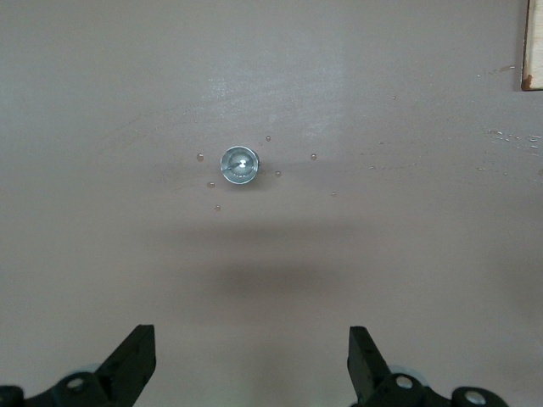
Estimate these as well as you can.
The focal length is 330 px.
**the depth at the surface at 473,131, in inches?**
The distance from the camera to the surface at 473,131 is 20.5 in.

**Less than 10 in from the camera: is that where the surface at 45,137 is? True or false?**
False

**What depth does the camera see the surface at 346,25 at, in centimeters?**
The z-distance from the camera to the surface at 346,25 is 49.3 cm.

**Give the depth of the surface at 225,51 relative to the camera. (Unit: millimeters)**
The estimated depth of the surface at 225,51 from the camera is 501 mm.

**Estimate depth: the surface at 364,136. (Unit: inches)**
In this image, the depth of the surface at 364,136 is roughly 20.6 in.

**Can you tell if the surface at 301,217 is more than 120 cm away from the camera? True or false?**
False

